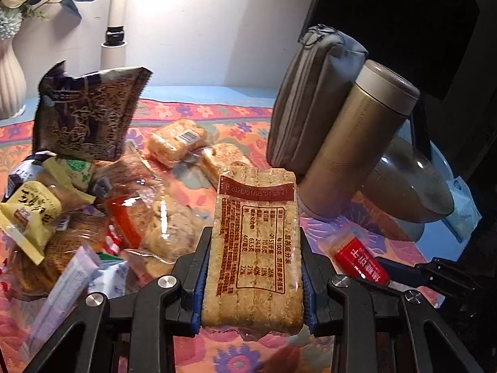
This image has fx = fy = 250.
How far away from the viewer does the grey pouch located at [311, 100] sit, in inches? 10.7 in
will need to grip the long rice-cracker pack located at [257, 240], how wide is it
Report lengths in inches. 1.4 in
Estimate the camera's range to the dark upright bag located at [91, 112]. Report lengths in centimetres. 18.2 cm
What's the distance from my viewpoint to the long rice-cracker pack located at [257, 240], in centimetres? 9.3 cm
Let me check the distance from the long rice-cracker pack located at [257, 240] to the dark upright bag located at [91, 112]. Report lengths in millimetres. 186 mm
